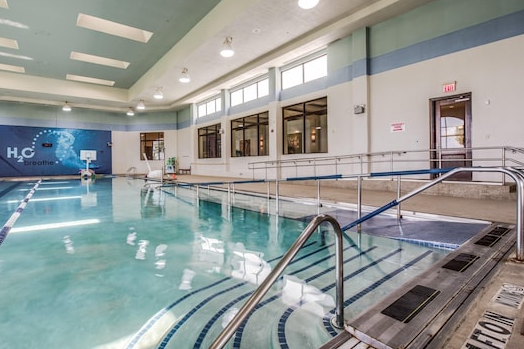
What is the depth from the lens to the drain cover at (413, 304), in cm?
140.7
